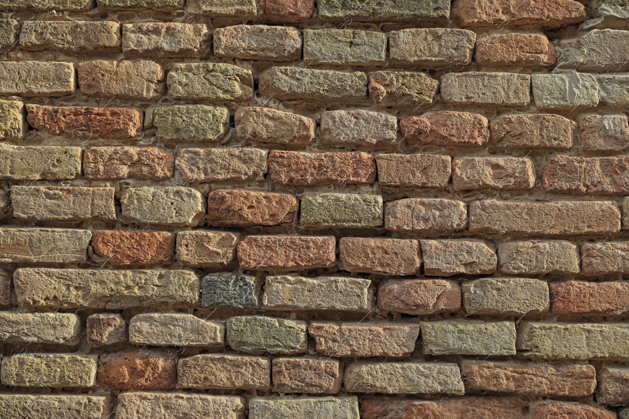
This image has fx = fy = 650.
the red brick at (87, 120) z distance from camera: 0.972m.
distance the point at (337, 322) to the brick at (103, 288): 0.345m.
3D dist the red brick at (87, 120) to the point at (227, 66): 0.226m.
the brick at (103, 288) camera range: 0.946m.
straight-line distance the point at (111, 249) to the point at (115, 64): 0.281m.
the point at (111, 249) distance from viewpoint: 0.951m.
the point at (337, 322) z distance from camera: 0.955m.
